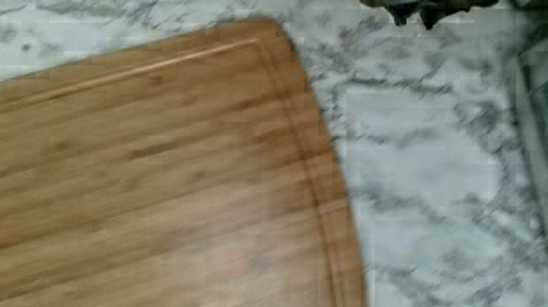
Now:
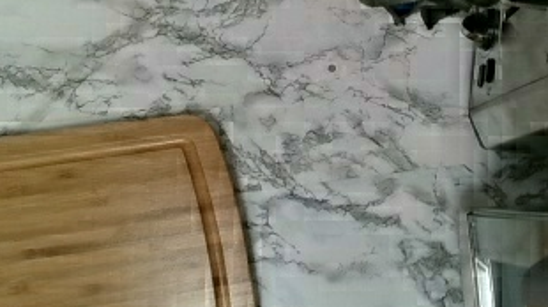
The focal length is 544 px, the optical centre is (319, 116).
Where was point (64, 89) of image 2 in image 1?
[138, 13]
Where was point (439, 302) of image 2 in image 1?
[497, 152]
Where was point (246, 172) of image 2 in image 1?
[311, 64]
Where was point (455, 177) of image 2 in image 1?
[496, 43]
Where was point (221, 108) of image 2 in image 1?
[280, 12]
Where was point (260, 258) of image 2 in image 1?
[334, 137]
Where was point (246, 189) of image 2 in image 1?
[313, 79]
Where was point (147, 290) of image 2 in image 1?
[244, 170]
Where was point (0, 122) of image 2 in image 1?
[85, 50]
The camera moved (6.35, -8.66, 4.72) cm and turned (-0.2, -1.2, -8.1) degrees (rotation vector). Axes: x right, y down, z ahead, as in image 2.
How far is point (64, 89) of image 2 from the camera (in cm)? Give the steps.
In image 1: (138, 13)
Lens distortion: small
Without the rotation = (138, 13) rotated by (0.2, 1.2, 8.1) degrees = (167, -12)
Disparity in x = 167 - 64 = 103 px
Pixels from centre = 167 - 319 = -152 px
Depth = (focal length * move right - pixels from centre * move ahead) / disparity = (544 * 6.35 - (-152) * 4.72) / 103 = (3454.4 - (-717.44)) / 103 = 4171.84 / 103 = 40.5 cm
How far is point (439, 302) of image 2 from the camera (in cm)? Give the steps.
In image 1: (497, 152)
Lens distortion: small
Without the rotation = (497, 152) rotated by (0.2, 1.2, 8.1) degrees = (503, 176)
Disparity in y = 176 - 302 = -126 px
Pixels from centre = 176 - 116 = 60 px
Depth = (focal length * move down - pixels from centre * move ahead) / disparity = (544 * (-8.66) - 60 * 4.72) / (-126) = (-4711.04 - 283.2) / (-126) = -4994.24 / (-126) = 39.6 cm
